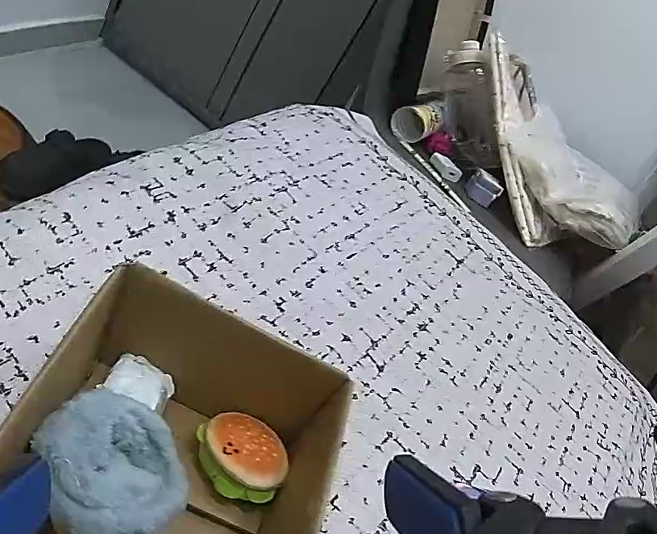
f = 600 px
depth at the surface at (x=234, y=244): 52.7 centimeters.
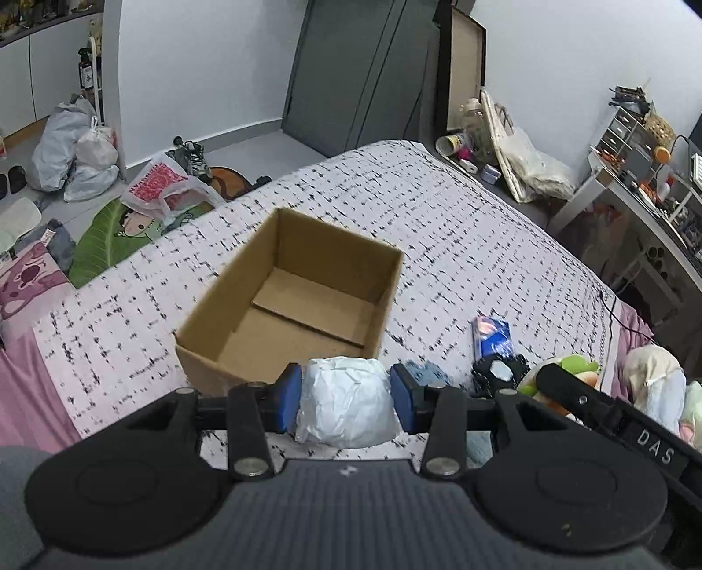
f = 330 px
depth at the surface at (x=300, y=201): 51.6 centimeters.
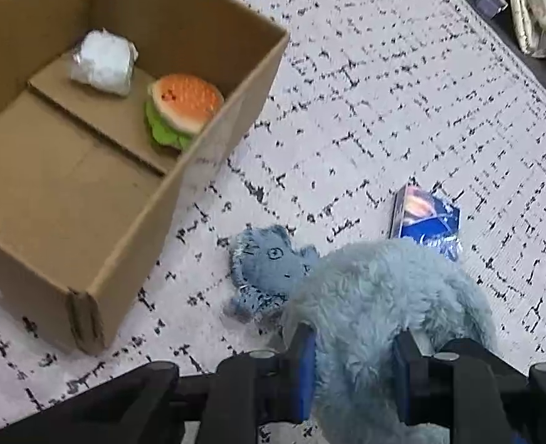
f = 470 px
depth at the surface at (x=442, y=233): 33.0 centimeters.
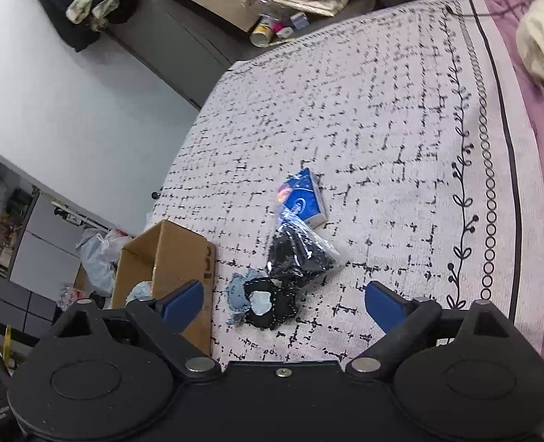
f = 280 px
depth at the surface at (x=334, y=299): 25.9 centimeters.
